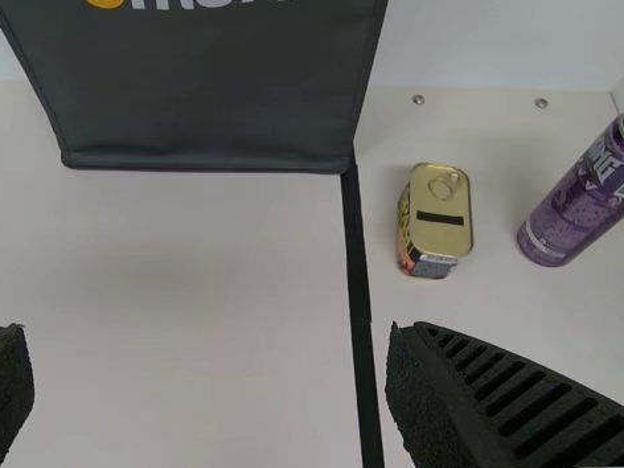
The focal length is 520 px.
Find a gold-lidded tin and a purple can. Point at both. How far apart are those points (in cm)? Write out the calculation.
Gold-lidded tin: at (435, 205), depth ≈ 46.8 cm
Purple can: at (623, 167), depth ≈ 37.4 cm
Difference across the image ≈ 10.4 cm
Depth difference = 46.8 − 37.4 = 9.4 cm
Total distance = √(difference across the image² + depth difference²) = √(10.4² + 9.4²) = 14.0 cm
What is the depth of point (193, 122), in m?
0.484
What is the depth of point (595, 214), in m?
0.417
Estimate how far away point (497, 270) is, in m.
0.495
